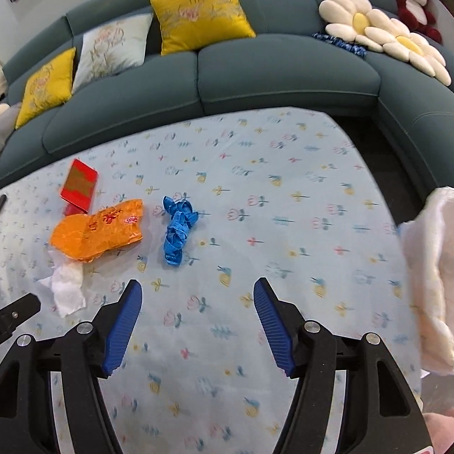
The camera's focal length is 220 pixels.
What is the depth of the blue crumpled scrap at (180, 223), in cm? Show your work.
Physical size ≈ 7.3 cm
Edge pixels: (180, 199), (181, 262)
Size in pixels = sqrt((181 - 180)^2 + (262 - 199)^2) = 63 px
Distance from the camera = focal length * physical size / size in pixels = 220 * 7.3 / 63 = 25.5 cm
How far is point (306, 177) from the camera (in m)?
0.26
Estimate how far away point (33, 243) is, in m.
0.32
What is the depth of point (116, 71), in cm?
75.8
